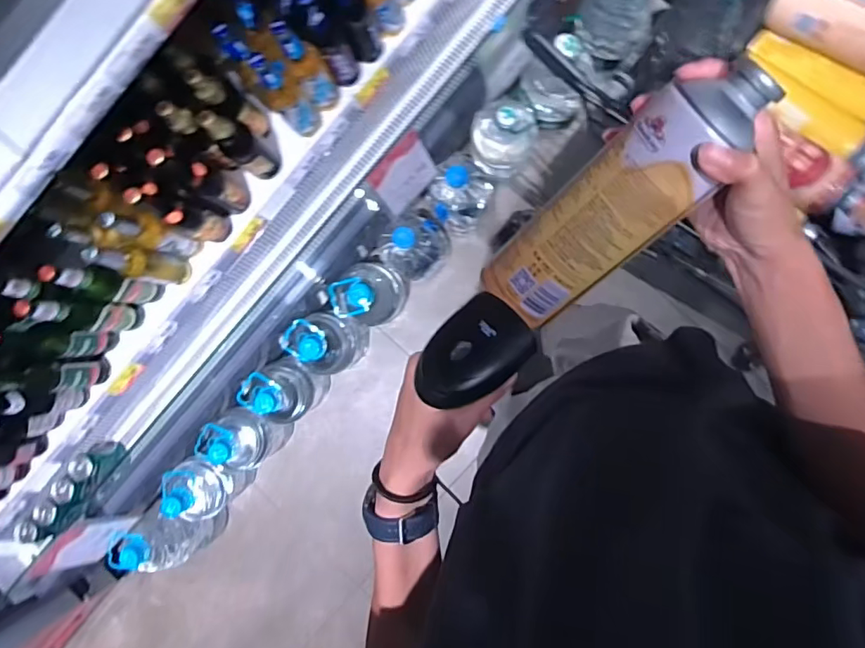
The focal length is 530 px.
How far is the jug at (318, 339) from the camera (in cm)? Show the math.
Edge pixels: (278, 343), (368, 343)
Real size ≈ 24.4 cm
Apparent size = 368 − 278 = 90 px
Distance = focal length × real size ÷ apparent size = 530 × 24.4 ÷ 90 = 143.7 cm
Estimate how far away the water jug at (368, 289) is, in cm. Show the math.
Edge pixels: (326, 290), (409, 290)
Real size ≈ 22.1 cm
Apparent size = 409 − 326 = 83 px
Distance = focal length × real size ÷ apparent size = 530 × 22.1 ÷ 83 = 141.1 cm
